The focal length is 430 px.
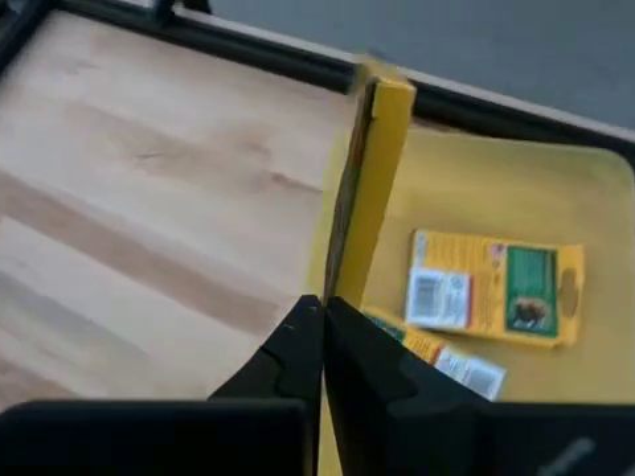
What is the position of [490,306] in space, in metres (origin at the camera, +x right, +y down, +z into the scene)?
(0.118, 0.047, 0.307)

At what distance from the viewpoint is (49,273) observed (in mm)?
345

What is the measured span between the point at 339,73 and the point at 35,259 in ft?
1.022

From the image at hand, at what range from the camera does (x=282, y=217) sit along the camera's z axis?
0.352 m

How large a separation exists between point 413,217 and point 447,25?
4.629 feet

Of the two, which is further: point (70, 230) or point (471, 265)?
point (70, 230)

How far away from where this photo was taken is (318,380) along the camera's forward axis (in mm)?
66

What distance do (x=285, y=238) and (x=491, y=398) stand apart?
0.182 meters

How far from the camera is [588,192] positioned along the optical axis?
323 mm

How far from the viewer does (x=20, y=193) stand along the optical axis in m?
0.374

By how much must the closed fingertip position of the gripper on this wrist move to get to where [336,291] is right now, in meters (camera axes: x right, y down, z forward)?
(0.004, -0.004, 0.012)

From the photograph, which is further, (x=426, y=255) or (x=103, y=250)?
(x=103, y=250)

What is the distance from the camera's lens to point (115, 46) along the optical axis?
1.401 ft

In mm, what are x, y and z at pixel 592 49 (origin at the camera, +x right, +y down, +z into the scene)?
(863, -596, 1429)

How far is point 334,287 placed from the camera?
12.1 centimetres

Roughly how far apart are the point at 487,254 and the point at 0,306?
39.1 cm

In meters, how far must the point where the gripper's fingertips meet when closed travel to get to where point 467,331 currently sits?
0.221

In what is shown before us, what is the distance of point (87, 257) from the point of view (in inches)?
13.73

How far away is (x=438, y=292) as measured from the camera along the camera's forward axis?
1.027 ft

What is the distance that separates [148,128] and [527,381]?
37.0 cm

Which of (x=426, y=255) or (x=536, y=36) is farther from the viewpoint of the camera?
(x=536, y=36)

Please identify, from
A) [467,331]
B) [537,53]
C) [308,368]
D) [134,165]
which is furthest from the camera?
[537,53]

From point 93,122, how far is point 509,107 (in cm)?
37.4

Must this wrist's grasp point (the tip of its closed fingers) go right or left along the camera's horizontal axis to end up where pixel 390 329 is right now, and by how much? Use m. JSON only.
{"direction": "right", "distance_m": 0.049}

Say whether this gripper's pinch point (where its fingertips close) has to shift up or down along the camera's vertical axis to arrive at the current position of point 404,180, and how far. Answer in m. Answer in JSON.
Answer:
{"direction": "up", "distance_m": 0.065}

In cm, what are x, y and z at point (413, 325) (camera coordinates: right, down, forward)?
(6.6, 6.1, 30.5)

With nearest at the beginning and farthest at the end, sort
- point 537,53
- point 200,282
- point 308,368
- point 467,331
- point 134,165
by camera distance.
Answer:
point 308,368
point 467,331
point 200,282
point 134,165
point 537,53
